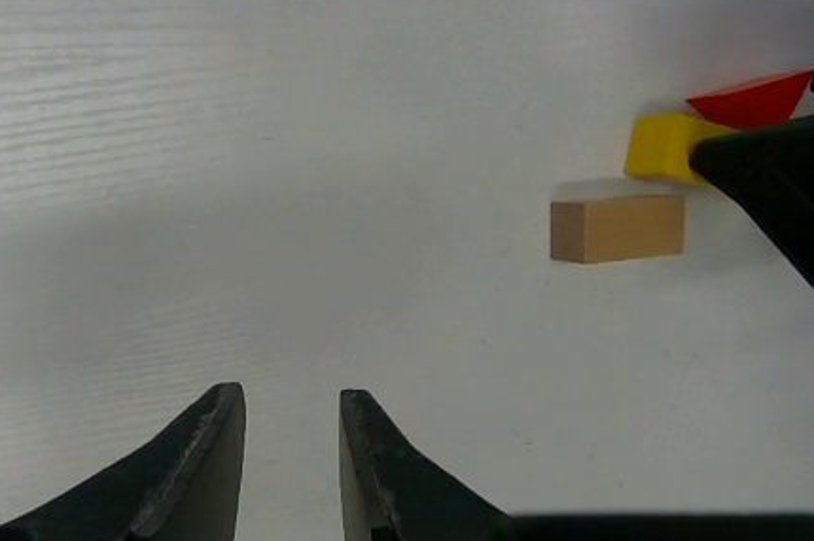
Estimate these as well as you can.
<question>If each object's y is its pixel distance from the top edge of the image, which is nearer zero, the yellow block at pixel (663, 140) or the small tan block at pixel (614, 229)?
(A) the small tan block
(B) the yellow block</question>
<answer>B</answer>
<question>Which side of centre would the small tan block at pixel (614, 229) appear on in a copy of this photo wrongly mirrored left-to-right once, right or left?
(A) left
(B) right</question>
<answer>A</answer>
